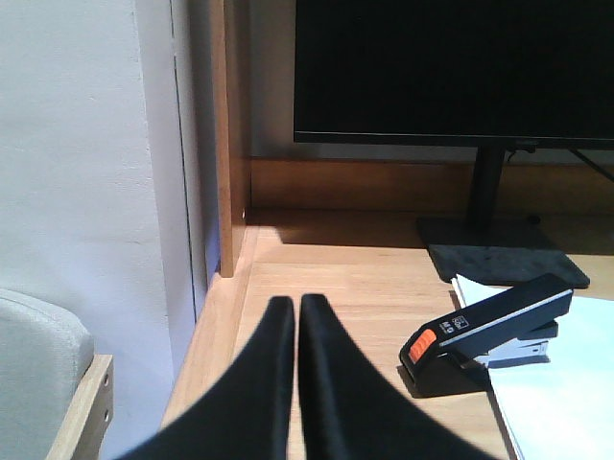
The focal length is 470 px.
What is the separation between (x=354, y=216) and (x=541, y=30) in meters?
0.339

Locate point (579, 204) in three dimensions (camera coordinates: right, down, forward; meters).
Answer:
(0.440, -0.015, 0.718)

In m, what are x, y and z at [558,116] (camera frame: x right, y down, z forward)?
(0.293, -0.107, 0.516)

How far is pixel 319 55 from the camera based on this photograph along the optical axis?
1.677 ft

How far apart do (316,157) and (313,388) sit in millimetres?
649

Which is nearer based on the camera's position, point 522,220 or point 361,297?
point 361,297

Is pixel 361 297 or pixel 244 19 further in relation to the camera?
pixel 244 19

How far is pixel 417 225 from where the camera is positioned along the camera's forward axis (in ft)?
2.213

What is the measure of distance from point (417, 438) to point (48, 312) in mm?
502

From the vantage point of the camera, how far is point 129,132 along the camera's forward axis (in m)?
0.475

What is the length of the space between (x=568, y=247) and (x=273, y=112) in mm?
451

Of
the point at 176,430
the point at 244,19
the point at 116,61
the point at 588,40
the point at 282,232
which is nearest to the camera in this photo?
the point at 176,430

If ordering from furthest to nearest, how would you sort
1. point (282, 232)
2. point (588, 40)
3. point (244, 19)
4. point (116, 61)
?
point (282, 232)
point (244, 19)
point (588, 40)
point (116, 61)

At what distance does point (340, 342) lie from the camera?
0.091m

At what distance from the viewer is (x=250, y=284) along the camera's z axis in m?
0.538

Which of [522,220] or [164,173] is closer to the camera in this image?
[164,173]

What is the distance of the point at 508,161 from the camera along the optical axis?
2.263 ft

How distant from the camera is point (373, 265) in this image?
583 millimetres

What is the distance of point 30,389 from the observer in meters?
0.475

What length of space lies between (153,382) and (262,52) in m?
0.471

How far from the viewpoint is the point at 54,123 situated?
45.7cm

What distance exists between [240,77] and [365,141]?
0.167m

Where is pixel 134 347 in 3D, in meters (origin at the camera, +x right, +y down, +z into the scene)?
(-0.191, 0.163, 0.581)
